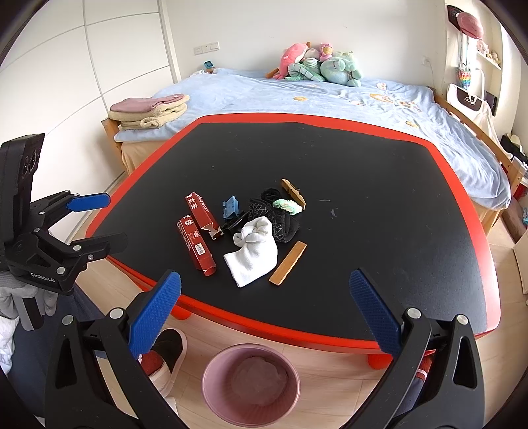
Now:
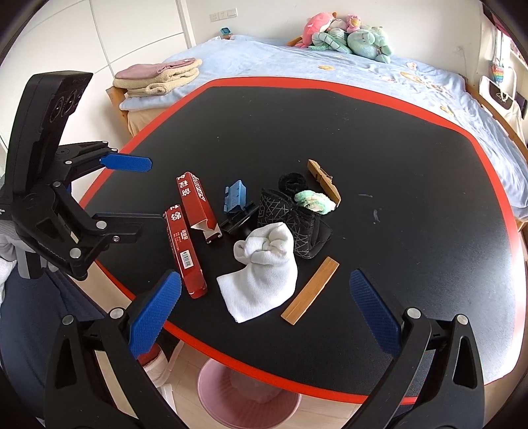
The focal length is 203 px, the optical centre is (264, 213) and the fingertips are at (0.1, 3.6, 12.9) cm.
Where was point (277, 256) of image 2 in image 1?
[262, 235]
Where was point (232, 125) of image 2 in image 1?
[222, 157]
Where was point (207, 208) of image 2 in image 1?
[211, 216]
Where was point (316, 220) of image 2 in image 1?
[287, 216]
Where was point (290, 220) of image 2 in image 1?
[270, 216]
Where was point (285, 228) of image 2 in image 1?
[266, 219]
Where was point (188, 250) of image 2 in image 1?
[200, 243]
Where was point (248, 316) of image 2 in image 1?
[247, 281]
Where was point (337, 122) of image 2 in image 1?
[305, 149]
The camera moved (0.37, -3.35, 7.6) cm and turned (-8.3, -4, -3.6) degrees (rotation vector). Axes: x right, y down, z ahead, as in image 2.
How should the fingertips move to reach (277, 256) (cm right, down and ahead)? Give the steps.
In image 1: (262, 235)
Lens distortion: small
Without the rotation = (262, 235) rotated by (8.3, 4, 3.6) degrees = (276, 206)
Shift in y = 206 - 256 = -50 px
Pixels from centre = 206 - 213 = -7 px
Depth = (focal length × move down - pixels from centre × move ahead) / shift = (203 × (-3.35) - (-7) × 7.6) / (-50) = (-680.05 - (-53.2)) / (-50) = -626.85 / (-50) = 12.5 cm
Right of the camera = (x - centre x) × depth / focal length = (277 - 264) × 12.5 / 203 = 0.8 cm
Down from the camera = (y - centre y) × depth / focal length = (256 - 213) × 12.5 / 203 = 2.6 cm
Offset = (right, down, depth) - fingertips = (0.8, 2.6, 12.5) - (0.1, 3.6, 12.9) = (0.7, -1.0, -0.4) cm
Between the fingers? maybe
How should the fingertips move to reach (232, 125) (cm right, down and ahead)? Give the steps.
In image 1: (222, 157)
Lens distortion: small
Without the rotation = (222, 157) rotated by (8.3, 4, 3.6) degrees = (239, 122)
Shift in x = 239 - 232 = 7 px, too small to triangulate
Depth by eye ≈ 28.7 cm
Right of the camera ≈ -4.8 cm
Down from the camera ≈ -13.4 cm
Offset = (right, down, depth) - fingertips = (-4.8, -13.4, 28.7) - (0.1, 3.6, 12.9) = (-4.9, -17.0, 15.8) cm
Between the fingers? no
